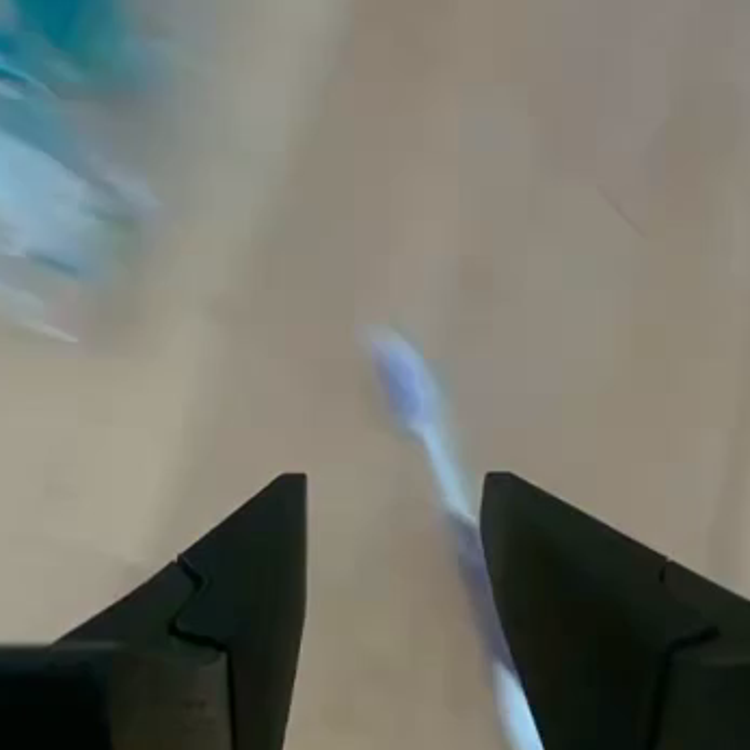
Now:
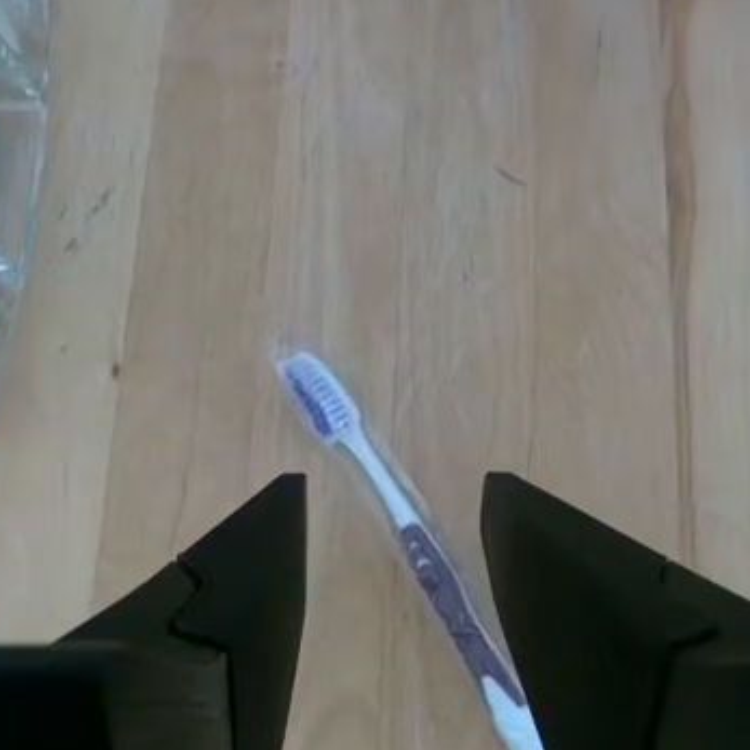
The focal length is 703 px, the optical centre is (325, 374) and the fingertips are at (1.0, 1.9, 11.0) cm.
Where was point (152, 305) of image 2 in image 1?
[273, 267]
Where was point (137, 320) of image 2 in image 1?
[256, 277]
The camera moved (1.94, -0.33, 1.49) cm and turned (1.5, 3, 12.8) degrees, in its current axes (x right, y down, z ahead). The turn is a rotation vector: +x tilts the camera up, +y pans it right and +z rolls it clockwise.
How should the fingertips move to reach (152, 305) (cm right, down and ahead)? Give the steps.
Match in image 1: (273, 267)
Lens distortion: small
Without the rotation = (273, 267) rotated by (-1.5, -3, -12.8) degrees = (216, 303)
Shift in x = 216 - 152 = 64 px
Pixels from centre = 216 - 325 = -109 px
Depth = (focal length * move right - pixels from centre * move ahead) / shift = (703 * 1.94 - (-109) * 1.49) / 64 = (1363.82 - (-162.41)) / 64 = 1526.23 / 64 = 23.8 cm
Right of the camera = (x - centre x) * depth / focal length = (152 - 325) * 23.8 / 703 = -5.9 cm
Down from the camera = (y - centre y) * depth / focal length = (305 - 374) * 23.8 / 703 = -2.3 cm
Offset = (right, down, depth) - fingertips = (-5.9, -2.3, 23.8) - (1.0, 1.9, 11.0) = (-6.9, -4.2, 12.8) cm
Is that point where the fingertips would close? no
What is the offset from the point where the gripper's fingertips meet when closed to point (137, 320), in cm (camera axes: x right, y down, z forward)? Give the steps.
Match in image 1: (256, 277)
Lens distortion: small
Without the rotation = (256, 277) rotated by (-1.5, -3, -12.8) degrees = (201, 317)
Shift in x = 201 - 137 = 64 px
Pixels from centre = 201 - 325 = -124 px
Depth = (focal length * move right - pixels from centre * move ahead) / shift = (703 * 1.94 - (-124) * 1.49) / 64 = (1363.82 - (-184.76)) / 64 = 1548.58 / 64 = 24.2 cm
Right of the camera = (x - centre x) * depth / focal length = (137 - 325) * 24.2 / 703 = -6.5 cm
Down from the camera = (y - centre y) * depth / focal length = (320 - 374) * 24.2 / 703 = -1.9 cm
Offset = (right, down, depth) - fingertips = (-6.5, -1.9, 24.2) - (1.0, 1.9, 11.0) = (-7.5, -3.8, 13.2) cm
Is that point where the fingertips would close? no
